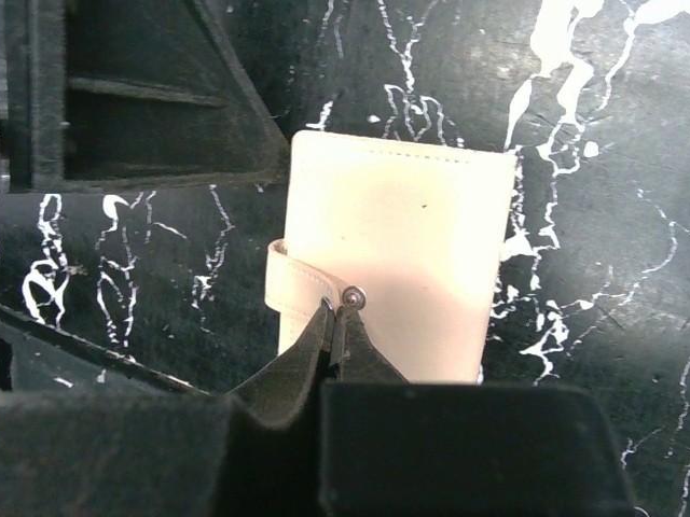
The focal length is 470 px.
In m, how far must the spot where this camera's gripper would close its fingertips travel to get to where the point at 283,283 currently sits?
0.031

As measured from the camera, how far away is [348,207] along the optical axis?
0.161m

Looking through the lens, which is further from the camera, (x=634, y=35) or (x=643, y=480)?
(x=643, y=480)

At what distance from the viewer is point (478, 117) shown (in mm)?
154

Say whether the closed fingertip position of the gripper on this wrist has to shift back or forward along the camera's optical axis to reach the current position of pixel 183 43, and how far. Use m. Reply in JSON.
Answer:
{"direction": "back", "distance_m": 0.029}

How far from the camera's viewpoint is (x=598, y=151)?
0.474 ft

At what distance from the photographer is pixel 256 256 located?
19.4 centimetres

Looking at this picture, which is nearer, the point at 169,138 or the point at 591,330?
the point at 169,138

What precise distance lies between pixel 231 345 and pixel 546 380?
0.428ft

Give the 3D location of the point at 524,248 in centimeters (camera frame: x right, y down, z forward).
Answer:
(6.2, -0.4, 15.9)

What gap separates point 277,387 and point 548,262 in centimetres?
11.3

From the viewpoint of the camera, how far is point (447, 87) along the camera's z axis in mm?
155

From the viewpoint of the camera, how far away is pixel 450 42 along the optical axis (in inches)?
5.96

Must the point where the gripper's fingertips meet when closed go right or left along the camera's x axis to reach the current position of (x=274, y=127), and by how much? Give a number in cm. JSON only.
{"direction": "left", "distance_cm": 1.9}

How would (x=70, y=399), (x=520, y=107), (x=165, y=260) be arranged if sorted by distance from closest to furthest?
1. (x=70, y=399)
2. (x=520, y=107)
3. (x=165, y=260)

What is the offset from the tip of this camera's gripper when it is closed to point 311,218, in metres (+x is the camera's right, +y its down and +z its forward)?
(-0.009, -0.033, 0.017)

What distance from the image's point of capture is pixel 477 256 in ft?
0.495

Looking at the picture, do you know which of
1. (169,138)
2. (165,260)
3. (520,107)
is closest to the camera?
(169,138)

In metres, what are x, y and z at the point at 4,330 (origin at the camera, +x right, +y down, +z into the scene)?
(-0.184, 0.039, 0.256)

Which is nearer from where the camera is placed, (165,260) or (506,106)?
(506,106)

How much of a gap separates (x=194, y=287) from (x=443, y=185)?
119 mm

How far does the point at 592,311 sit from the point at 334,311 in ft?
0.293

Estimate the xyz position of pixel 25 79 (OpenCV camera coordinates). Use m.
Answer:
(-0.060, -0.034, 0.089)

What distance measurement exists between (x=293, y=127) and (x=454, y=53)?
63mm

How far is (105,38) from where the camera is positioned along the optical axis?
0.352ft

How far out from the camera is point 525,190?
15.4 cm
